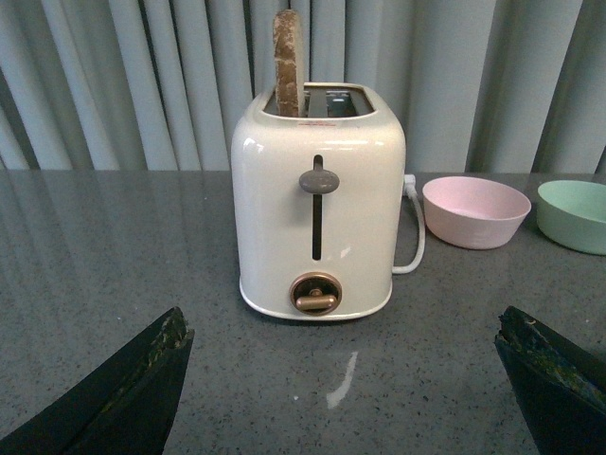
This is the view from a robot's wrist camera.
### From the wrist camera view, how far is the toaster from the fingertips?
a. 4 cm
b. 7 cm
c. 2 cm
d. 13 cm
d

